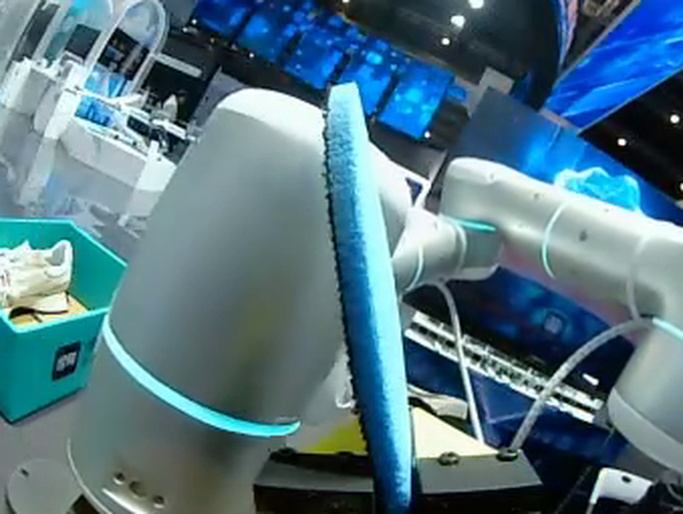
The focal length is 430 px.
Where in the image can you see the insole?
(365,379)

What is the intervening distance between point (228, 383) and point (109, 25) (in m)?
6.040

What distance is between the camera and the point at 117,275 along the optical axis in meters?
0.746

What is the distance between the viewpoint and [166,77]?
20.341ft

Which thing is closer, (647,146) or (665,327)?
(665,327)

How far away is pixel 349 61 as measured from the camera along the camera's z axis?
21.566ft

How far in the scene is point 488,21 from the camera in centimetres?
514.1

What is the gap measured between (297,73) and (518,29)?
3583 mm

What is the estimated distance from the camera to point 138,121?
5035 millimetres

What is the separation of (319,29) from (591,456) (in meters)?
7.058

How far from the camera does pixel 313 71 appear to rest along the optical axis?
661.7cm

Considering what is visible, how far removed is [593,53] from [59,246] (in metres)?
5.141

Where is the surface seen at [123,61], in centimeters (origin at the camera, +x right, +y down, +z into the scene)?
(-311.0, -261.4, 489.2)

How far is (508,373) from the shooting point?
2.245 m

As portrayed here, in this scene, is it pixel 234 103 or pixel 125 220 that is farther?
pixel 125 220

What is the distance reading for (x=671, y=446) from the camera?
219 mm

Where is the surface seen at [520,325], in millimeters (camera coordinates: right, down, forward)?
(983, 385, 2194)

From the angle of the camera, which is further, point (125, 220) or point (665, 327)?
point (125, 220)
